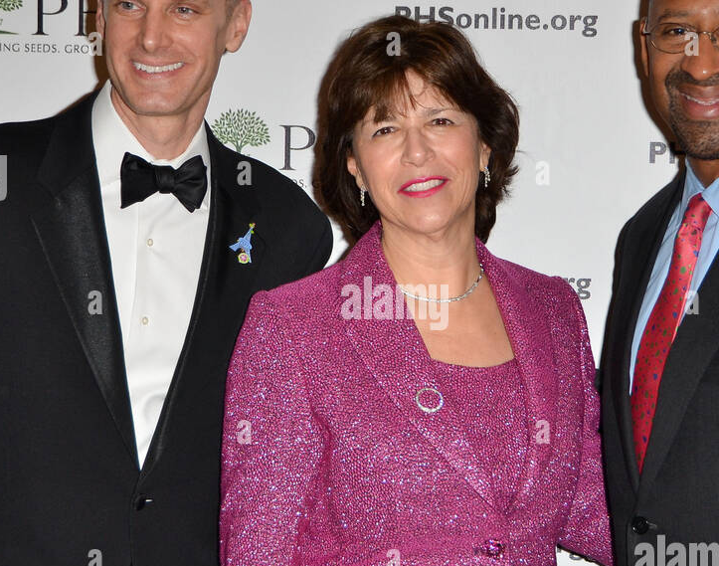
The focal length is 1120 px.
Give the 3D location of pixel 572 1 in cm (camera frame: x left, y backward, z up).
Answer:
(-62, -330, 82)

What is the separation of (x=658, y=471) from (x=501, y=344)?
429mm

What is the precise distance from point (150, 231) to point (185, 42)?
435 millimetres

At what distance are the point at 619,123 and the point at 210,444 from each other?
5.28ft

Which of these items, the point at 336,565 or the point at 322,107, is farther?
the point at 322,107

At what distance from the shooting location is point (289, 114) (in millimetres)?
3352

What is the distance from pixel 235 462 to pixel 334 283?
0.44 m

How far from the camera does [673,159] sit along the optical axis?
3.32 meters

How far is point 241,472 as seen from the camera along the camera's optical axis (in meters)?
2.21

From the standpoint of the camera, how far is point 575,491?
246cm

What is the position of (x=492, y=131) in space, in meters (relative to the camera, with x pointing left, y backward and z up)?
(-0.29, -2.49, 0.33)

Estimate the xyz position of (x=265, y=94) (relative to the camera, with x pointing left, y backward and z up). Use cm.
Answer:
(28, -335, 55)

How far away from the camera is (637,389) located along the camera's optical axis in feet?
7.76

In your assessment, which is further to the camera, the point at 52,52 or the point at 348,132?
the point at 52,52

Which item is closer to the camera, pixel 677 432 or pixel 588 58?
pixel 677 432

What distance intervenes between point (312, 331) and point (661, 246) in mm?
871

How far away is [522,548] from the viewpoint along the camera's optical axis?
2201 mm

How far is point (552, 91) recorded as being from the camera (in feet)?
10.9

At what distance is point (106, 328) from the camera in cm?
243

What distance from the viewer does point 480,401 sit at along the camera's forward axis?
2.28 meters

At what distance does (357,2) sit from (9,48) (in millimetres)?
1023
